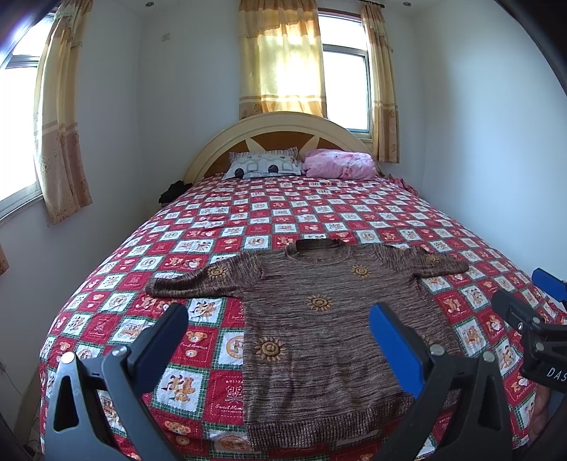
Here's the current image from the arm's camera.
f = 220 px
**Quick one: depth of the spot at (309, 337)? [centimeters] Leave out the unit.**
33.4

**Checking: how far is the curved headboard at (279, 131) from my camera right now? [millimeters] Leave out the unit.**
1628

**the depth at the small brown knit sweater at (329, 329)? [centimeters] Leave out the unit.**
34.5

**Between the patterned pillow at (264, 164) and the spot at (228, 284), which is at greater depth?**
patterned pillow at (264, 164)

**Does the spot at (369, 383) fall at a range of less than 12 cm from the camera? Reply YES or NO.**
NO.

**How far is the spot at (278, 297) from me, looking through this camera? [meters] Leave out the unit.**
0.428

